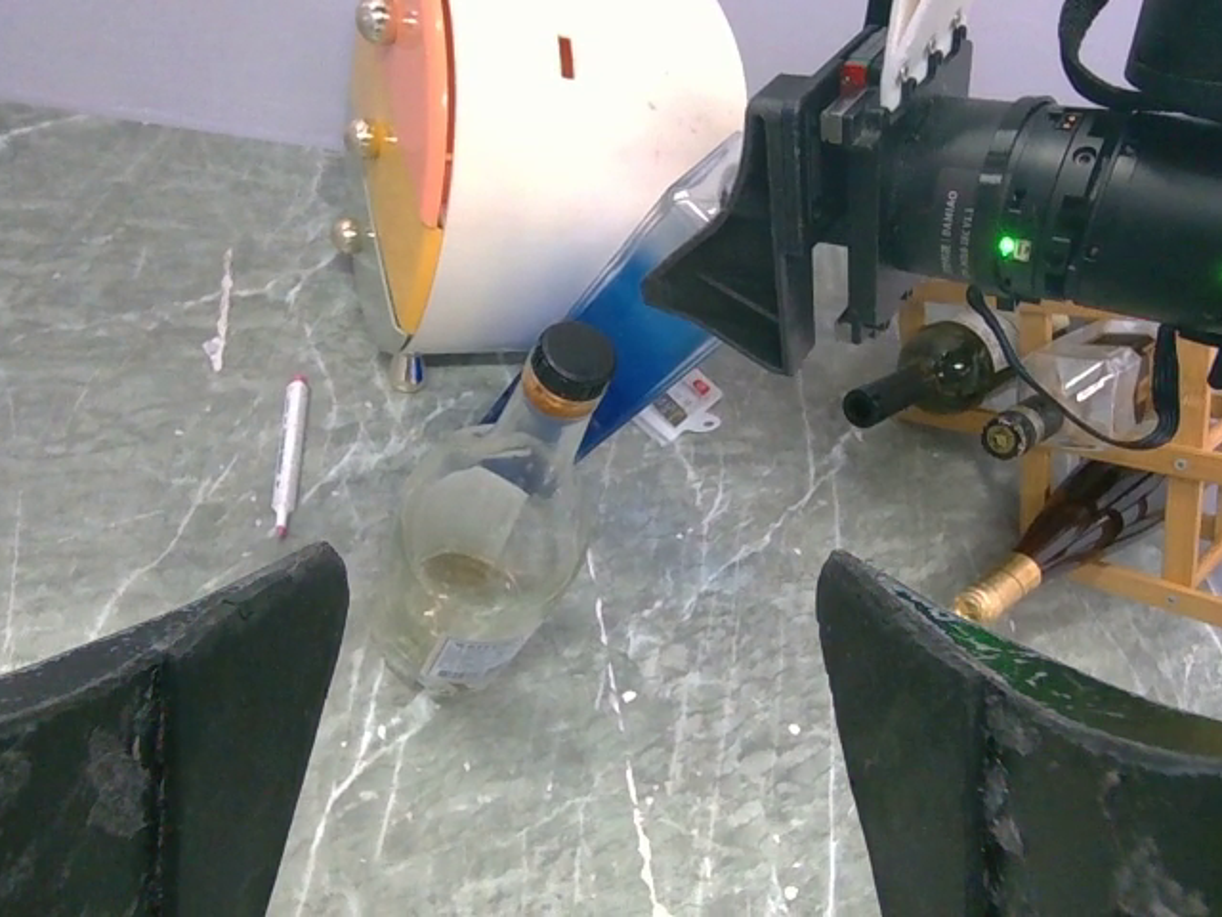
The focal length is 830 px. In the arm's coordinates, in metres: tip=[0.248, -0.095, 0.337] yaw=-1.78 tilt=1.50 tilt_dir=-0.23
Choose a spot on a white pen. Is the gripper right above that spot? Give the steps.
White pen: at (291, 449)
Where the gripper would land: (366, 857)
Gap right in the picture ~ -0.084 m
Gap up in the picture ~ 0.217 m
Picture right, in the arm's axes = (cos(yaw), sin(yaw)) = (cos(-1.78), sin(-1.78)) = (-0.208, -0.978)
Picture up, in the arm's axes = (-sin(yaw), cos(yaw)) = (0.978, -0.208)
Move = gap right * picture right + gap up * picture up = -0.084 * (-0.208, -0.978) + 0.217 * (0.978, -0.208) = (0.230, 0.037) m
Target = tip + move = (0.248, -0.095) + (0.230, 0.037) = (0.478, -0.058) m
Distance to move = sqrt(0.230**2 + 0.037**2) = 0.233 m
Lined up (within 0.02 m)? 0.233 >= 0.02, so no
